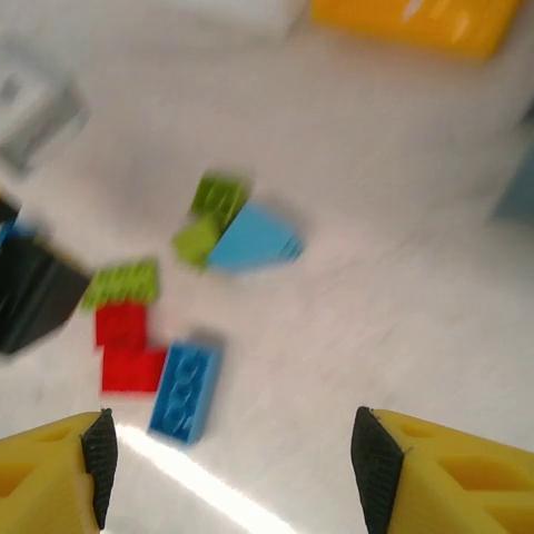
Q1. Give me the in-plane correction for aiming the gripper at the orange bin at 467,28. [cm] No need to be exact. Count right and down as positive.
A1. [14, -9]

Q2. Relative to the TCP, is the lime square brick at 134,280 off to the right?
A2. no

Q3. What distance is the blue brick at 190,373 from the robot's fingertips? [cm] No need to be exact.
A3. 20

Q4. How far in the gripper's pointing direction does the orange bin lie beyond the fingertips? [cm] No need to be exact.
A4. 22

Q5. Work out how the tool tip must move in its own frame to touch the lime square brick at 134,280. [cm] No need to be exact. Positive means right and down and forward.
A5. [-7, 8, 22]

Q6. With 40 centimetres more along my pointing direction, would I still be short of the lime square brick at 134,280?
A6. no

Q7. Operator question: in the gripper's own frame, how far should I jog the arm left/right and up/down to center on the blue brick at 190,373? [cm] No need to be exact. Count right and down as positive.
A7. [-3, 12]

